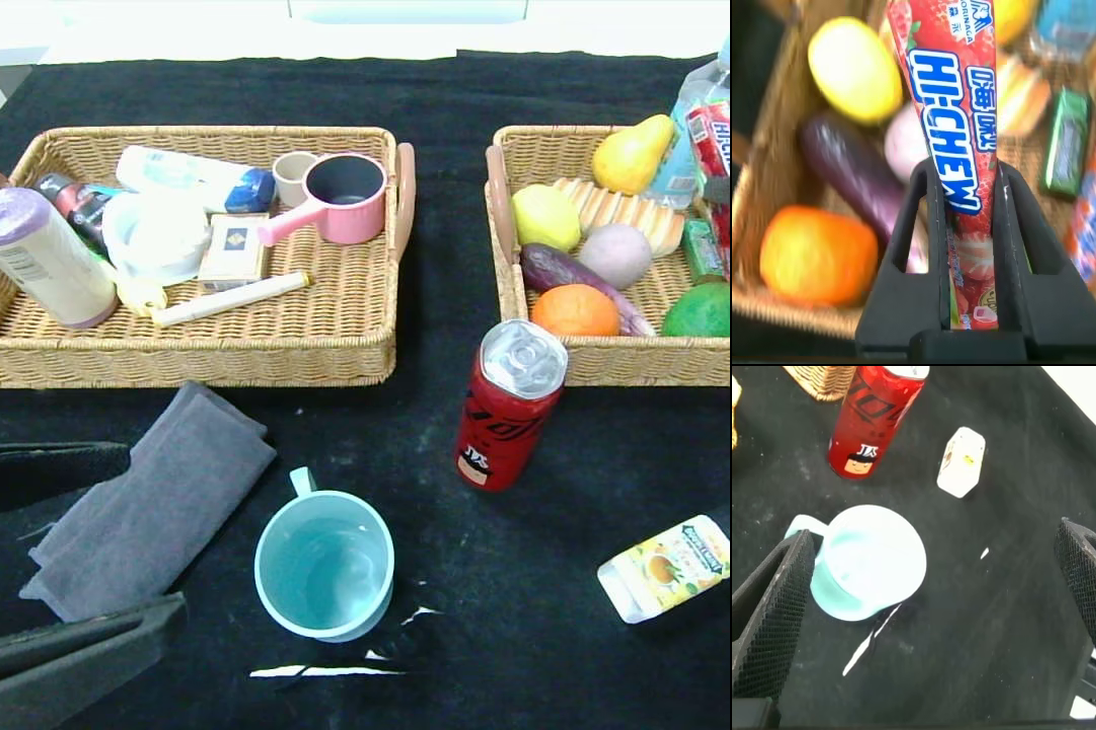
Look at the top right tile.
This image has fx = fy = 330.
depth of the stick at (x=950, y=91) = 10.2 cm
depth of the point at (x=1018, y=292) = 8.0 cm
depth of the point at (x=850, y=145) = 23.8 cm
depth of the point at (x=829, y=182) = 24.6 cm
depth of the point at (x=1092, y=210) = 22.1 cm
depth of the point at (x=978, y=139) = 10.8 cm
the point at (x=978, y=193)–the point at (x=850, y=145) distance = 14.3 cm
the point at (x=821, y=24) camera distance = 26.4 cm
